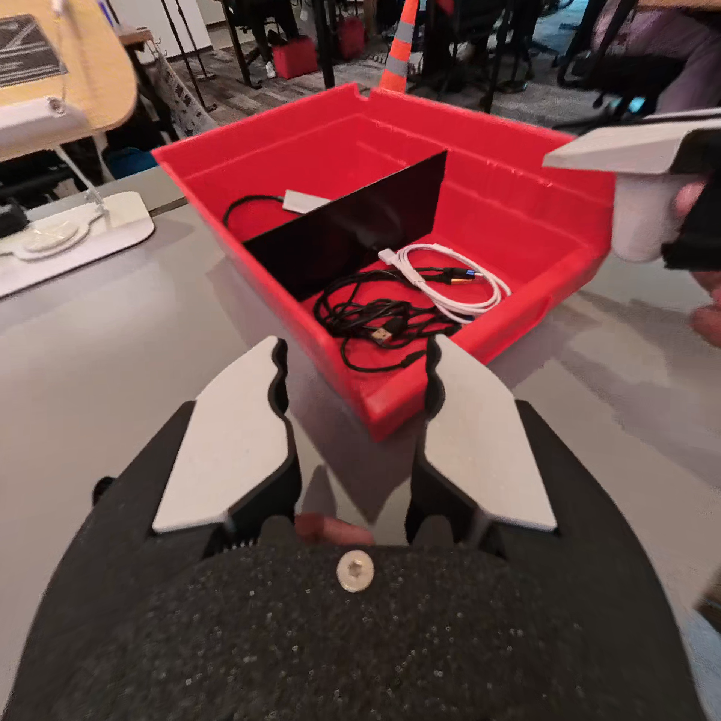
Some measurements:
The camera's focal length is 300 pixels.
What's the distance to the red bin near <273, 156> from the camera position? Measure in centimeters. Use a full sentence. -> From the viewpoint of this photo, the red bin near <273, 156> is 29.9 cm away.
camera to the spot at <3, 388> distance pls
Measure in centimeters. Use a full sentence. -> From the lens, the spot at <3, 388> is about 25.3 cm away.
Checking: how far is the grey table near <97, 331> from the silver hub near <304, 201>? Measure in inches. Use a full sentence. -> The vector from the grey table near <97, 331> to the silver hub near <304, 201> has a length of 9.2 in.
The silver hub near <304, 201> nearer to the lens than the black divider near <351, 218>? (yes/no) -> No.
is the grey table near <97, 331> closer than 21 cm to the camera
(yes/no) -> No.
